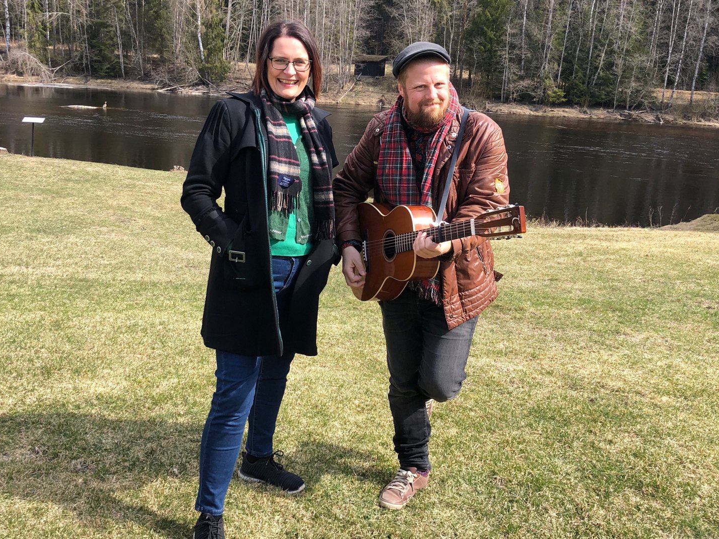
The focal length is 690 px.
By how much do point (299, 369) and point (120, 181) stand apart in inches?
367

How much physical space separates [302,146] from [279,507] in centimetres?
164

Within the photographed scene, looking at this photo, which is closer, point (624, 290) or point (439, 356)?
point (439, 356)

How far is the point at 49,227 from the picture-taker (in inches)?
348

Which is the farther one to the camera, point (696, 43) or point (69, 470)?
point (696, 43)

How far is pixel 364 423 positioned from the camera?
407 centimetres

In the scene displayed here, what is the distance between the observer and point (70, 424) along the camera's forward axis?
374cm

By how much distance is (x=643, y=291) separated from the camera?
7.64 meters

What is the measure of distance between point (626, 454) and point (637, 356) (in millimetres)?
1828

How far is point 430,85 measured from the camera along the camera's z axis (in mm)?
2831

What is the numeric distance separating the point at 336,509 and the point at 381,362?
206 cm

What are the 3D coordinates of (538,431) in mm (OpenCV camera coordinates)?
(1036, 943, 4045)

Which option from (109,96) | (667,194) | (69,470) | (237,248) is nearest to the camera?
(237,248)

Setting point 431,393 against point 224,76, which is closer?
point 431,393

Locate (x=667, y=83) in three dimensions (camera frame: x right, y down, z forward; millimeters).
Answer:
(26324, -15982, 60194)

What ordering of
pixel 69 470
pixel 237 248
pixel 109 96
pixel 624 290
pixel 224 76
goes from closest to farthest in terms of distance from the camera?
pixel 237 248, pixel 69 470, pixel 624 290, pixel 109 96, pixel 224 76

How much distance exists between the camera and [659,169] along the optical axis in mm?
29206

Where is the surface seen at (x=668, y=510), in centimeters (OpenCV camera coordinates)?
(143, 112, 327)

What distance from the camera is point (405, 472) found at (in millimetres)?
3323

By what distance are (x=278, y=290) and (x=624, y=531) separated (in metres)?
1.87

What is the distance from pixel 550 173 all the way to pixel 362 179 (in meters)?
24.7

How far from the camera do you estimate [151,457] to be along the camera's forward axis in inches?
137

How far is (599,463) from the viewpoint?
144 inches
